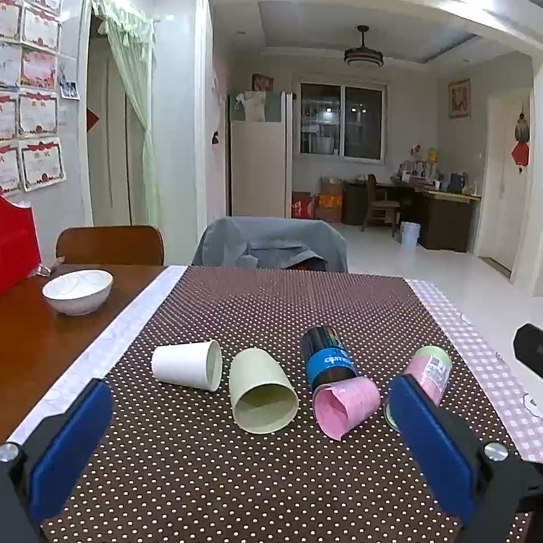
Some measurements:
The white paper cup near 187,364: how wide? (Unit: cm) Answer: Around 6 cm
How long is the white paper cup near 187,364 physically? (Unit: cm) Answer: Around 10 cm
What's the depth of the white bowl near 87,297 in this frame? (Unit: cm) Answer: Around 64 cm
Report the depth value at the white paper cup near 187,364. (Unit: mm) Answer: Around 444 mm
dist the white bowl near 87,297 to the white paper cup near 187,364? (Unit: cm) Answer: Around 33 cm
